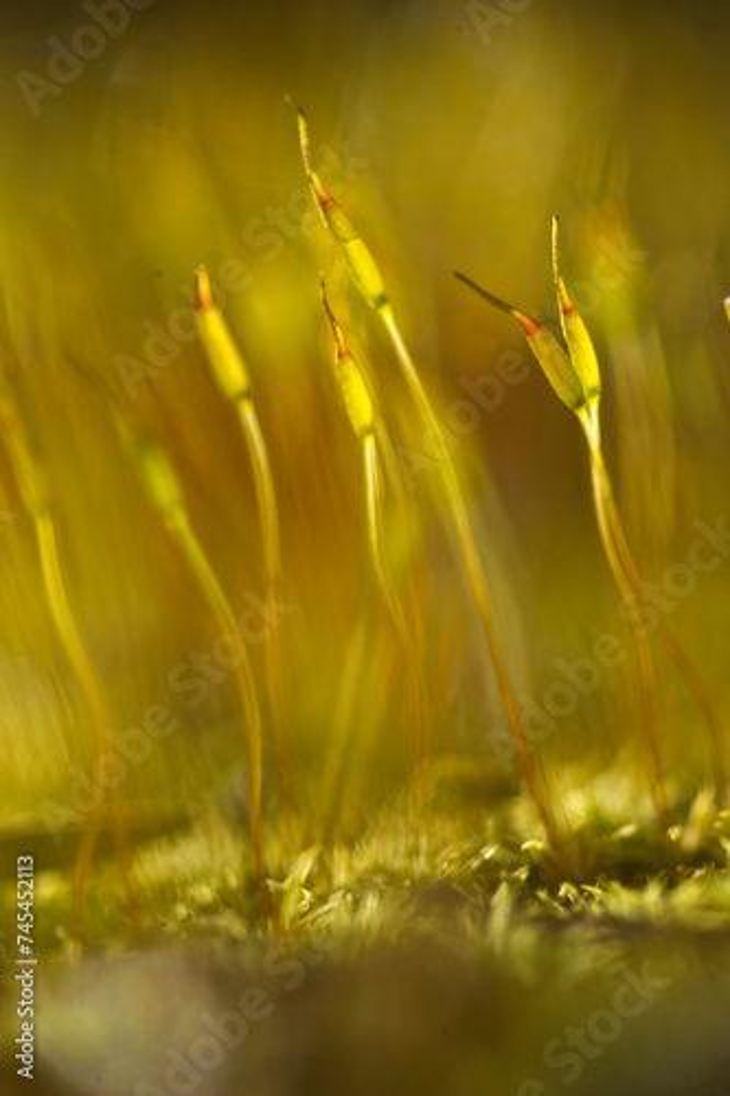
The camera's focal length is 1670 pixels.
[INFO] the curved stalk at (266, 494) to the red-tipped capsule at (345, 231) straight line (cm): 0.6
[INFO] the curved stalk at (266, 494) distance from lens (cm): 3.4
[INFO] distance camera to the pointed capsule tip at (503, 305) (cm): 3.1
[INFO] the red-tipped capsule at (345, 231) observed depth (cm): 3.1
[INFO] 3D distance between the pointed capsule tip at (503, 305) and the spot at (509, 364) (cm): 0.3
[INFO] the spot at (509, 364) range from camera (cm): 3.4
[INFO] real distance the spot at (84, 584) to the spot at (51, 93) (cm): 1.0
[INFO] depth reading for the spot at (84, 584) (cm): 3.4
